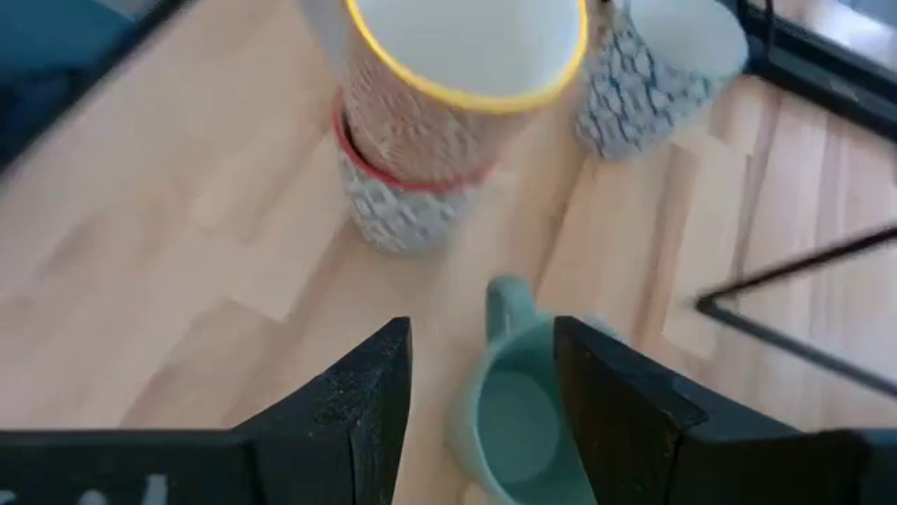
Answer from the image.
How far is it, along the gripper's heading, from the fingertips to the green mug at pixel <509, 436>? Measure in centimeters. The green mug at pixel <509, 436>: 12.3 cm.
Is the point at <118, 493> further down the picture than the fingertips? Yes.
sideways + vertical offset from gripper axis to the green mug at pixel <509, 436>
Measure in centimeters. Shift 2.9 cm to the right and 14.4 cm down.
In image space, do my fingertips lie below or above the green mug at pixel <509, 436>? In the picture, the fingertips are above the green mug at pixel <509, 436>.
